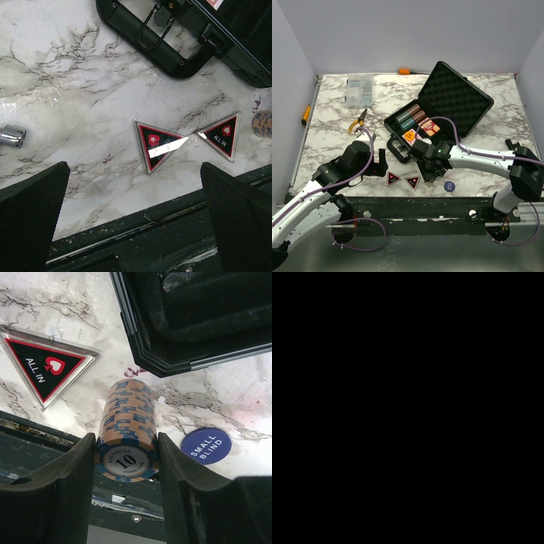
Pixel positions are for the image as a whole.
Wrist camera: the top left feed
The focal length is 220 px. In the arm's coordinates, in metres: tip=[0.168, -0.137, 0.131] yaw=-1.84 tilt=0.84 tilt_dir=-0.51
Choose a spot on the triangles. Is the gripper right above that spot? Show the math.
Triangles: at (157, 146)
Spot straight below the gripper: (112, 147)
Gap right in the picture ~ 0.055 m
Gap up in the picture ~ 0.002 m
Picture right, in the arm's axes = (cos(yaw), sin(yaw)) = (cos(-1.84), sin(-1.84)) = (-0.266, -0.964)
Picture up, in the arm's axes = (-sin(yaw), cos(yaw)) = (0.964, -0.266)
Move = gap right * picture right + gap up * picture up = 0.055 * (-0.266, -0.964) + 0.002 * (0.964, -0.266) = (-0.013, -0.054) m
Target = tip + move = (0.168, -0.137) + (-0.013, -0.054) = (0.155, -0.191) m
Distance to move = sqrt((-0.013)**2 + (-0.054)**2) = 0.056 m
Lined up (within 0.02 m)? 0.056 >= 0.02, so no
